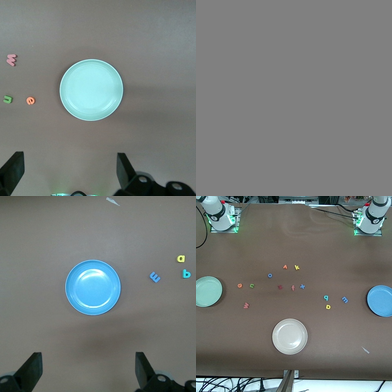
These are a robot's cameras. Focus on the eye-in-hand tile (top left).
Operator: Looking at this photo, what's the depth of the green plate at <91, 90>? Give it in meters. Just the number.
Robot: 0.516
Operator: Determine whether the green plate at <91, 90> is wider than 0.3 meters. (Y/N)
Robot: N
